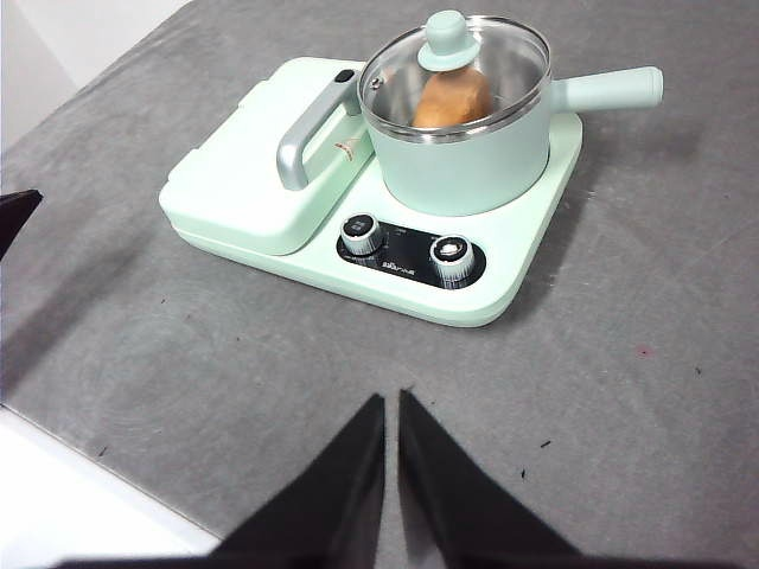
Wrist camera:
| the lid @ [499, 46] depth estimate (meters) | 0.459 |
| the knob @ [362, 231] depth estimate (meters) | 0.444 |
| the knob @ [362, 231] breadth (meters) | 0.033 |
